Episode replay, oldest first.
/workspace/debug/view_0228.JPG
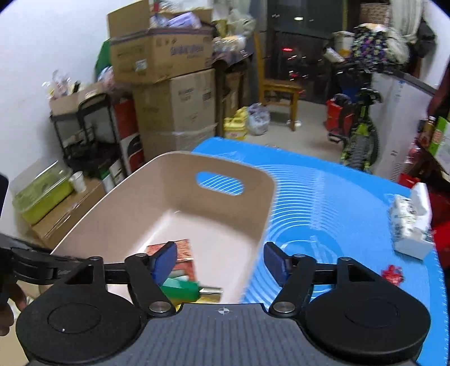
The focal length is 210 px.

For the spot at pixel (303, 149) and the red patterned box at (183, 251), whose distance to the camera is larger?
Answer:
spot at pixel (303, 149)
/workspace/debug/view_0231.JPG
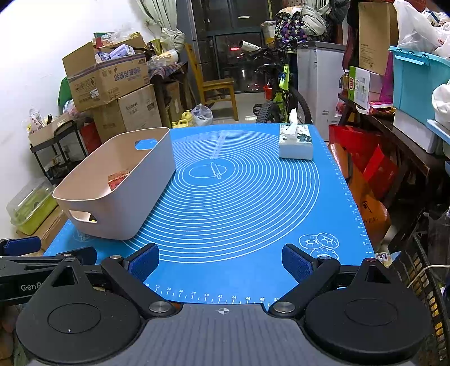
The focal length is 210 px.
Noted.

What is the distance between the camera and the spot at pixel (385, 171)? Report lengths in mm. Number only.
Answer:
764
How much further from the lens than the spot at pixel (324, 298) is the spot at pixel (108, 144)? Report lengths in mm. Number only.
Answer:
467
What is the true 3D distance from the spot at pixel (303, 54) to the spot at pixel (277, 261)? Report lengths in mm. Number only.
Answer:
1902
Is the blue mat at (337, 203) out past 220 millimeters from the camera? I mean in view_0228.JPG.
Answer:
yes
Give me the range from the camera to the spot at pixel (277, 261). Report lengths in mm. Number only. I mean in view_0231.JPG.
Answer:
318
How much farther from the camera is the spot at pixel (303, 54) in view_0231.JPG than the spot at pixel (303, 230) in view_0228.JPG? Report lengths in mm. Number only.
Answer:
1088
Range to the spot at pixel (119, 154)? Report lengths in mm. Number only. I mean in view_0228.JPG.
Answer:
991
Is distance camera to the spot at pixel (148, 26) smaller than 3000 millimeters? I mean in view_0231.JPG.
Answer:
yes
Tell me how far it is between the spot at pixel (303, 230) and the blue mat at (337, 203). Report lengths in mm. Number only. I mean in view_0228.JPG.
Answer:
132
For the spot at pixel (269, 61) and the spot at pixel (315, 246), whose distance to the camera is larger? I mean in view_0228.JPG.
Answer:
spot at pixel (269, 61)
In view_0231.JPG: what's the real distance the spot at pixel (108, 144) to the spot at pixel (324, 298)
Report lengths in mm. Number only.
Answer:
625
